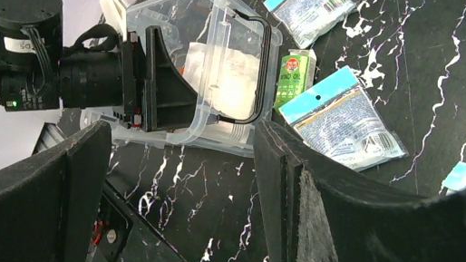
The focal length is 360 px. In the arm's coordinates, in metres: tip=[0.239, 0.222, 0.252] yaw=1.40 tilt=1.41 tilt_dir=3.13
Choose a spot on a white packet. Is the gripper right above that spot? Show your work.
White packet: at (334, 115)
Going straight down, the gripper lands at: (380, 192)
Offset right in the image: about -0.020 m
Offset up in the image: about 0.072 m
Image right, in the arm's axes = (cos(yaw), sin(yaw)) = (cos(1.40), sin(1.40)) = (0.170, 0.985)
Image up, in the arm's axes = (-sin(yaw), cos(yaw)) = (-0.985, 0.170)
Move = offset right * image right + offset up * image up = -0.020 * (0.170, 0.985) + 0.072 * (-0.985, 0.170) = (-0.074, -0.007) m
New position = tip + move = (0.239, 0.222) + (-0.074, -0.007) = (0.165, 0.215) m
Distance to move = sqrt((-0.074)^2 + (-0.007)^2) = 0.074 m
Lined up (within 0.02 m)? 0.074 >= 0.02, so no
